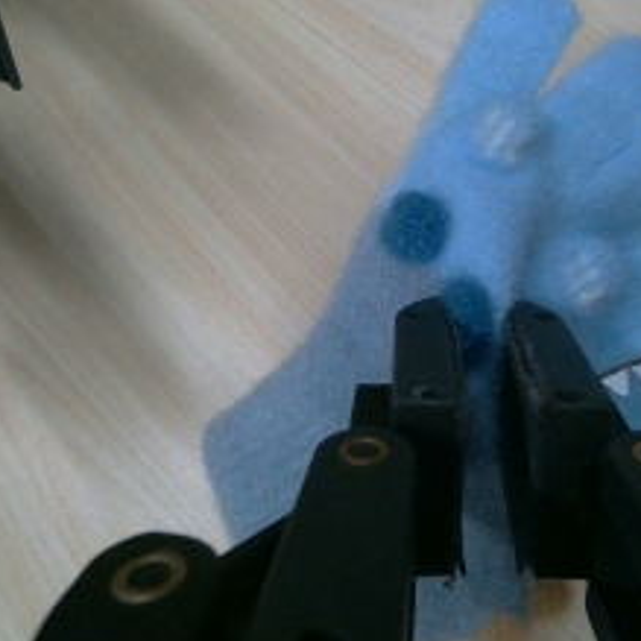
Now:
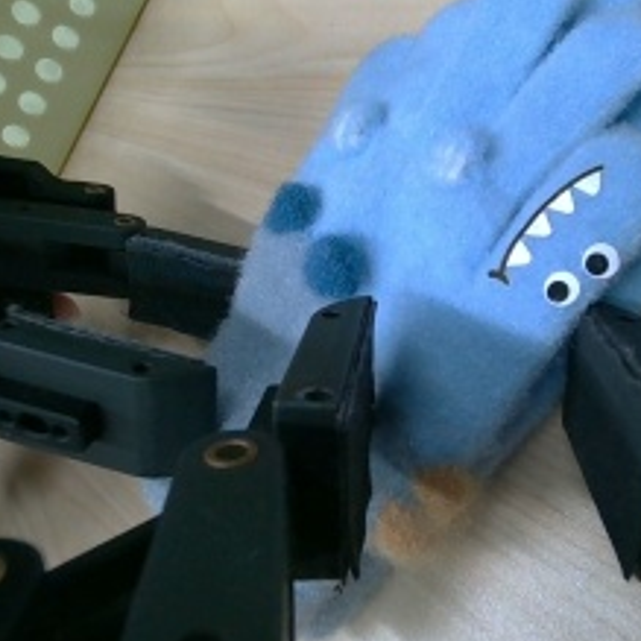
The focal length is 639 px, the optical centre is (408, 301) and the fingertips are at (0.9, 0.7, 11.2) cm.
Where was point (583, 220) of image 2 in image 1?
out of view
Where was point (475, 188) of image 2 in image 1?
[596, 323]
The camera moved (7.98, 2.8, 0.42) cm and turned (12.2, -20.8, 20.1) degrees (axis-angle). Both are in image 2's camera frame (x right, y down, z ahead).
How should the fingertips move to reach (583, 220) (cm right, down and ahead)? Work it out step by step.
Match in image 1: out of view, so can't triangulate
Depth ≈ 10.1 cm
Right of the camera = (x − centre x) × depth ÷ focal length = (583 − 408) × 10.1 ÷ 639 = 2.8 cm
Down from the camera = (y − centre y) × depth ÷ focal length = (220 − 301) × 10.1 ÷ 639 = -1.3 cm
From the fingertips = (right, down, depth) − fingertips = (2.8, -1.3, 10.1) − (0.9, 0.7, 11.2) = (1.9, -2.0, -1.1) cm
If I closed now, would that point be between the fingertips? no
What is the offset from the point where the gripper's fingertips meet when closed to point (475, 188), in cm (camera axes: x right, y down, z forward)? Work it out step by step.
Match in image 1: (596, 323)
Lens distortion: small
Corrected for the turn = (596, 323) rotated by (-12.2, 20.8, -20.1) degrees = (918, 350)
Disparity in x = 918 − 475 = 443 px
Pixels from centre = 918 − 408 = 510 px
Depth = (focal length × move right − pixels from centre × move ahead) ÷ disparity = (639 × 7.98 − 510 × 0.42) ÷ 443 = (5099.22 − 214.2) ÷ 443 = 4885.02 ÷ 443 = 11.0 cm
Right of the camera = (x − centre x) × depth ÷ focal length = (475 − 408) × 11.0 ÷ 639 = 1.2 cm
Down from the camera = (y − centre y) × depth ÷ focal length = (188 − 301) × 11.0 ÷ 639 = -1.9 cm
From the fingertips = (right, down, depth) − fingertips = (1.2, -1.9, 11.0) − (0.9, 0.7, 11.2) = (0.3, -2.6, -0.2) cm
If I closed now, would that point be between the fingertips? no
